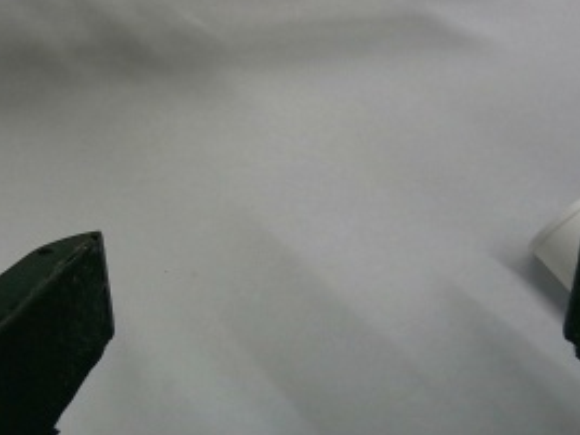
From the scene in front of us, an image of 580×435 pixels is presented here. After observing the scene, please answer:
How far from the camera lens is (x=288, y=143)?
0.160m

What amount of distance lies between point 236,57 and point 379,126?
6.6cm

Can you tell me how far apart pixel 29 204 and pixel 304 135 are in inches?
3.84

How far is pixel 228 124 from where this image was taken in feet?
0.550

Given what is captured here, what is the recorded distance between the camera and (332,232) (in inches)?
5.56

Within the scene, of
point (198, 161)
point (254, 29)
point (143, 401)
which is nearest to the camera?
point (143, 401)

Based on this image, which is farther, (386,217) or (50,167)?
(50,167)

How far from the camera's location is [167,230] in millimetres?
149

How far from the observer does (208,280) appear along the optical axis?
0.139m

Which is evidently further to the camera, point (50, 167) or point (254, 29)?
point (254, 29)

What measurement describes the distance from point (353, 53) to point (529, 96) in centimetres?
6.3

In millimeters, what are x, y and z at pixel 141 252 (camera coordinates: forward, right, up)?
(147, -46, -11)

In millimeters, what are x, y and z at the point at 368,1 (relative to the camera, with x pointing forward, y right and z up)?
(190, 32, 88)

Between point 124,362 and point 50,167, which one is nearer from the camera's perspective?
point 124,362

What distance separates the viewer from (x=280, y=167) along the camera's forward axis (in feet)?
0.509

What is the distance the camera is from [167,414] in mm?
122

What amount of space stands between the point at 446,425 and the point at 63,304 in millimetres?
90

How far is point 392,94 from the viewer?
16.4cm

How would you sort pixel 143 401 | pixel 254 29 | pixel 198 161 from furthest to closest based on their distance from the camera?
1. pixel 254 29
2. pixel 198 161
3. pixel 143 401

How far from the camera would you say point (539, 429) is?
109 mm

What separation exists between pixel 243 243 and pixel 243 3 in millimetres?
114

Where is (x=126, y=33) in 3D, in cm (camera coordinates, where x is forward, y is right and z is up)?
(20.0, -7.0, 7.9)

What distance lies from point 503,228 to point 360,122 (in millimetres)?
58
